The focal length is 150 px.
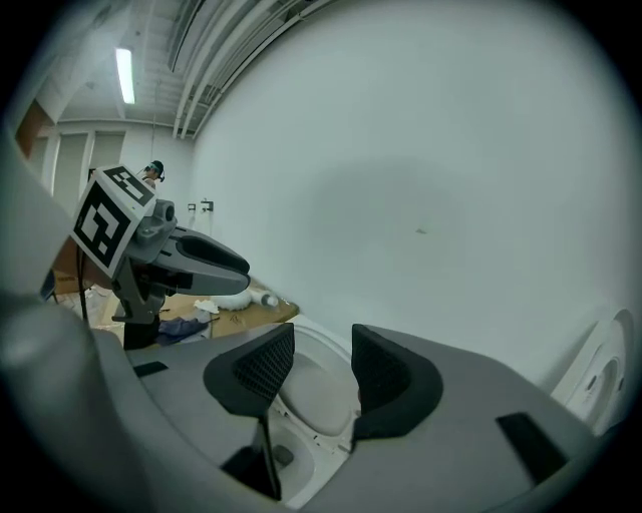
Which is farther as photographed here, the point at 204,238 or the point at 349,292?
the point at 349,292

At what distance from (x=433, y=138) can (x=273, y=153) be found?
676 millimetres

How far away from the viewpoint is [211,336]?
400 millimetres

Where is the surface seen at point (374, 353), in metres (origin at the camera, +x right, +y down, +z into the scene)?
(0.028, 0.054, 0.070)

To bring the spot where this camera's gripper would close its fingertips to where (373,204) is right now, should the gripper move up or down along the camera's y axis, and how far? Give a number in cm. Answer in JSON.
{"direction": "up", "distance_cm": 19.1}

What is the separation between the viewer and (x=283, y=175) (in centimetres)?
62.1

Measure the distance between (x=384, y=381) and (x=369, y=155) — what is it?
502 mm

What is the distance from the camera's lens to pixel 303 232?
0.579 meters

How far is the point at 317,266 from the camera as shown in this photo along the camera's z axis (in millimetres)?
553

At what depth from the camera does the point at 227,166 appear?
1020mm

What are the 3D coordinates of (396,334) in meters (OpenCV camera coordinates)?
(0.043, 0.047, 0.076)

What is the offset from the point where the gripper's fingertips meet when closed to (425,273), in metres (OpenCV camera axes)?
(0.273, -0.001, 0.237)

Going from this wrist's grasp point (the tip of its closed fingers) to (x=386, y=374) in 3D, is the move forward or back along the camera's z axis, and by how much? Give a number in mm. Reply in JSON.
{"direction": "back", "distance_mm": 49}

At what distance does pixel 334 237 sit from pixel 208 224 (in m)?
1.563

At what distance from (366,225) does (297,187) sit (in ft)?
1.073

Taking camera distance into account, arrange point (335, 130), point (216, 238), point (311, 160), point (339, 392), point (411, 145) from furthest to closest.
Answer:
point (216, 238), point (311, 160), point (335, 130), point (411, 145), point (339, 392)

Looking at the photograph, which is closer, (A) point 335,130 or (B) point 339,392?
(B) point 339,392

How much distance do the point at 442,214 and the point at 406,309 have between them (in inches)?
10.47

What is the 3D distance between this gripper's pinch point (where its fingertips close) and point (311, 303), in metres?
0.506

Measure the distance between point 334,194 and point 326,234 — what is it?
0.451ft

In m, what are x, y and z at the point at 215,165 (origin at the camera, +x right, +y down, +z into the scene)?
(-1.080, -0.884, 1.225)

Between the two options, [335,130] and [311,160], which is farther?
[311,160]

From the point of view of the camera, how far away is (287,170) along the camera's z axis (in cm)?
60.4

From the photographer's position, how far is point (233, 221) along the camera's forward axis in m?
0.978

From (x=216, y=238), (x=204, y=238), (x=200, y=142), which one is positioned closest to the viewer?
(x=204, y=238)

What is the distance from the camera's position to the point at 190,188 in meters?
2.156

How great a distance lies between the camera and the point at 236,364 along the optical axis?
2.14 inches
